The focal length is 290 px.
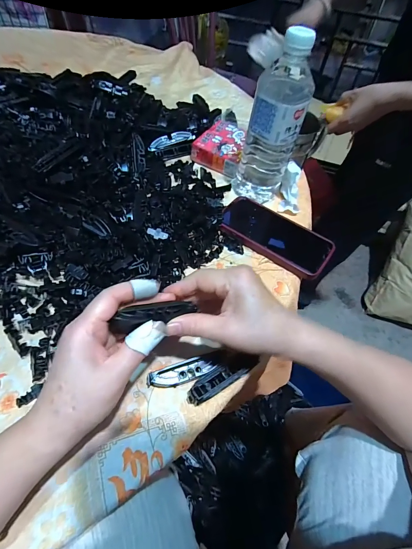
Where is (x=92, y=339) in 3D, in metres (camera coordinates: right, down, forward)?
(-0.081, 0.047, 0.208)

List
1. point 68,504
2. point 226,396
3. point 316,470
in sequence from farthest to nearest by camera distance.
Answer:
1. point 316,470
2. point 226,396
3. point 68,504

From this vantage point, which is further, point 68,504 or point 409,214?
point 409,214

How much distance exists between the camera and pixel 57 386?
196 mm

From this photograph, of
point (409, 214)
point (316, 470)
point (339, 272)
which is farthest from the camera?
point (339, 272)

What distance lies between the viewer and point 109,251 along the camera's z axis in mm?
334

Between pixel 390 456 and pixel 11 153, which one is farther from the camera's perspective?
pixel 11 153

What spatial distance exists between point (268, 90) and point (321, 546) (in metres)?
0.526

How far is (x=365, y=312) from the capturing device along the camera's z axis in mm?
1304

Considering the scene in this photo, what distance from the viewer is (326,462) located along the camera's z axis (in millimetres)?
338

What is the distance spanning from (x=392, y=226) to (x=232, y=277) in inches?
55.48

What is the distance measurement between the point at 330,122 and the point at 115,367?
0.633 m

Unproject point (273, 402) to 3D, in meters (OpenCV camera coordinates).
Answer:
(0.222, 0.421, 0.961)

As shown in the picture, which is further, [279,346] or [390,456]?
[390,456]

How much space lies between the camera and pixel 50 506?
226 mm

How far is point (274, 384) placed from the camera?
541 millimetres

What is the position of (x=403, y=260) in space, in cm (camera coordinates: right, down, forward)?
(81.0, -5.6, 119.8)

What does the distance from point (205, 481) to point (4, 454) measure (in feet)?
2.471

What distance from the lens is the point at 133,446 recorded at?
0.252m

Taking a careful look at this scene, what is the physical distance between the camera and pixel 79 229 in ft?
1.118

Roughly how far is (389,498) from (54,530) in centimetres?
30.0

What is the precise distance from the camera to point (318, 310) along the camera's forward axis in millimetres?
1325

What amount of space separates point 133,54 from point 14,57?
0.944 feet
